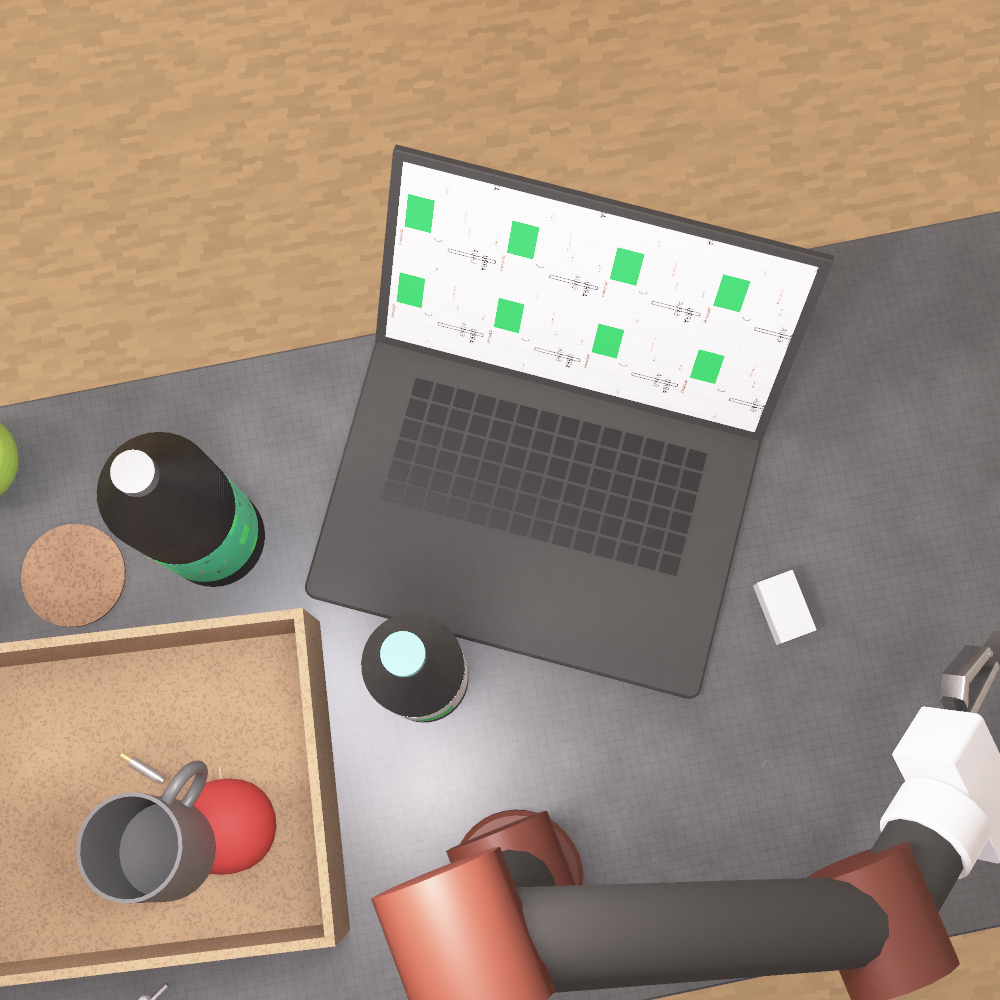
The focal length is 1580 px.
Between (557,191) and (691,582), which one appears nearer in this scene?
(557,191)

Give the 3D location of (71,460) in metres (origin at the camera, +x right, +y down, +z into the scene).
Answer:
(-0.376, -0.035, 1.391)

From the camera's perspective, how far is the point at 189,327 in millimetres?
2353

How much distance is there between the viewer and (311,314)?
7.731 feet

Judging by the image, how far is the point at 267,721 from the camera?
135.1 cm

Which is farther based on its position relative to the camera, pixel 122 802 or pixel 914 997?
pixel 914 997

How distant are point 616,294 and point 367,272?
1130 millimetres

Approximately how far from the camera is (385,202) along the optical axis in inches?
93.89

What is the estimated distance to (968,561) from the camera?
137.5cm

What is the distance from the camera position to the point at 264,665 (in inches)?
53.49

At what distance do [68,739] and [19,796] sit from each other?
6.2cm

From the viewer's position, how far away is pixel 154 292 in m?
2.362

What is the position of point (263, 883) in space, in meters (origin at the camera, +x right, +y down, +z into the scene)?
(-0.198, 0.321, 1.328)

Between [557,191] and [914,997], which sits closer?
[557,191]

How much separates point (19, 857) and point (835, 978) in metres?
1.279

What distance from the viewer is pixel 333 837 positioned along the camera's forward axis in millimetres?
1280

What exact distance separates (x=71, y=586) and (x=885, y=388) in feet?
2.403
